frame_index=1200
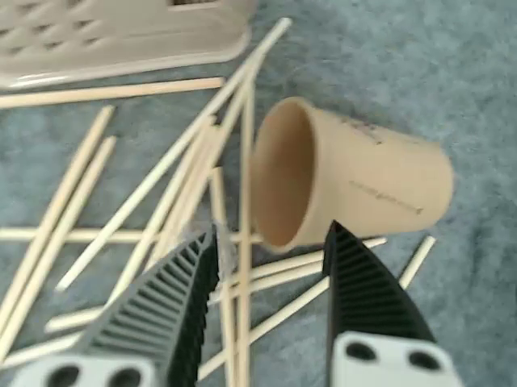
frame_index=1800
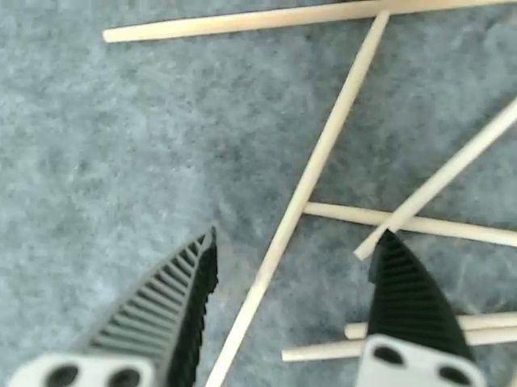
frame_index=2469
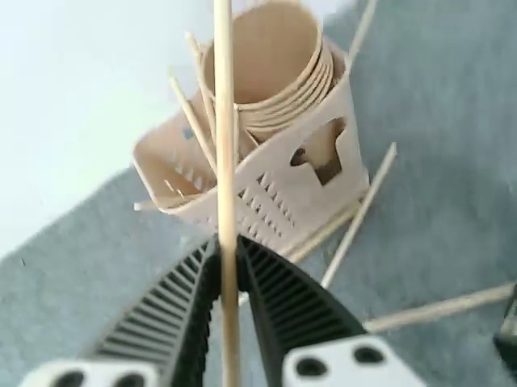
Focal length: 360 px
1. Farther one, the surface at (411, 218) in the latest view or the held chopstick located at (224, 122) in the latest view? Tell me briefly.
Probably the surface at (411, 218) in the latest view.
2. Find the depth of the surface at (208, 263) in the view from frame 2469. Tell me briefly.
Its depth is about 11.2 centimetres.
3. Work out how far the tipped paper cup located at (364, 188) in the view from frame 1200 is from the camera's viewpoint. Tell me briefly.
About 16.2 centimetres from the camera.
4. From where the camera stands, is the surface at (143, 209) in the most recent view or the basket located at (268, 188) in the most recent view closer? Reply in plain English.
Closer: the basket located at (268, 188) in the most recent view
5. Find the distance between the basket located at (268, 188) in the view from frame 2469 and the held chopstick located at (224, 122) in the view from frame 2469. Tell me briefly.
Close to 14.8 centimetres.
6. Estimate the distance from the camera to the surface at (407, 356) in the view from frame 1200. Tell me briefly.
I'd say 7.4 centimetres.
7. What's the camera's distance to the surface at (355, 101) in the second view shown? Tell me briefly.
It's roughly 14.0 centimetres from the lens.
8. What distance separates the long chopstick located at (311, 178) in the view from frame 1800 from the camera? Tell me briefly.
Somewhere near 14.2 centimetres.
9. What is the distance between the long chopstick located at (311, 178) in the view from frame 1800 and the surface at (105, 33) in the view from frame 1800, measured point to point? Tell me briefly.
Best guess: 9.5 centimetres.
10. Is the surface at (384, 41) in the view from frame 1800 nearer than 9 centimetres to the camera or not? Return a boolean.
false
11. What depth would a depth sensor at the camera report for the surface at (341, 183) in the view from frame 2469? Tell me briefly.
About 31.4 centimetres.
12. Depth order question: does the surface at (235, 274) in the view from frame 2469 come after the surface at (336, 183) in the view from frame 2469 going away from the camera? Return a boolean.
false
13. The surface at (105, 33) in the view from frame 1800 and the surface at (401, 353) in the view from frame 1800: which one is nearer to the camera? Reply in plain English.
Should be the surface at (401, 353) in the view from frame 1800.
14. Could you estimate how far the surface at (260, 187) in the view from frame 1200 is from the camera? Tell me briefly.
20.8 centimetres or so.
